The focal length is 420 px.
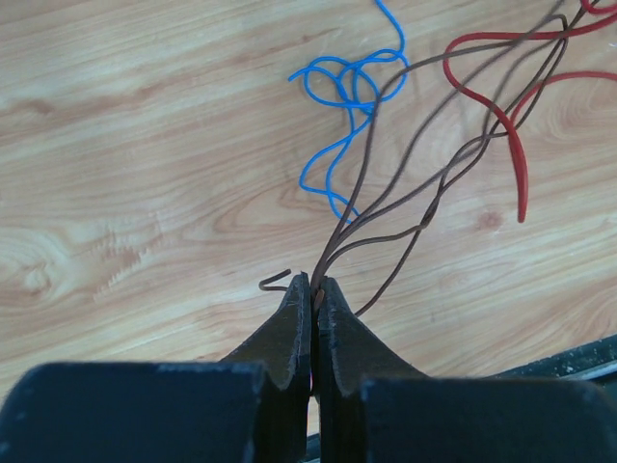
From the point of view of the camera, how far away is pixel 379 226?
0.261m

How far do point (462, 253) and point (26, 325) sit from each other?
0.279 meters

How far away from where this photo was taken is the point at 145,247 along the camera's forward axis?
253 millimetres

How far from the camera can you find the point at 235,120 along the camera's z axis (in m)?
0.239

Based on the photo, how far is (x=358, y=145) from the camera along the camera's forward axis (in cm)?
24.7

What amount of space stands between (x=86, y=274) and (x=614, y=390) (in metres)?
0.384

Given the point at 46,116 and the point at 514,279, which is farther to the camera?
the point at 514,279

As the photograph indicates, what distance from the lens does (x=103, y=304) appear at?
0.854 feet

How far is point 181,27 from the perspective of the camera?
22.4 cm

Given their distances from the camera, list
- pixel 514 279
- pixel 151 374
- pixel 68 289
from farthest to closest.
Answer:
pixel 514 279
pixel 68 289
pixel 151 374

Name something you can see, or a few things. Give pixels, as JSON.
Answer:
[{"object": "blue wire", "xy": [349, 92]}, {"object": "red wire", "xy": [518, 154]}]

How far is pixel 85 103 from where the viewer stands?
0.230 meters

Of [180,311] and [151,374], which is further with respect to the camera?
[180,311]

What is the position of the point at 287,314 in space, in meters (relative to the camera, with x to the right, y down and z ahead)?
(-0.005, 0.021, 0.104)

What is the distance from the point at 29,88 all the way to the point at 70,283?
0.112 m

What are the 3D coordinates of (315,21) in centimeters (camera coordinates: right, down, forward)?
(0.4, -11.5, 22.9)

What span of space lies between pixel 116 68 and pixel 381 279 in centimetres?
19.8

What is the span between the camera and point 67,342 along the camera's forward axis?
265 millimetres
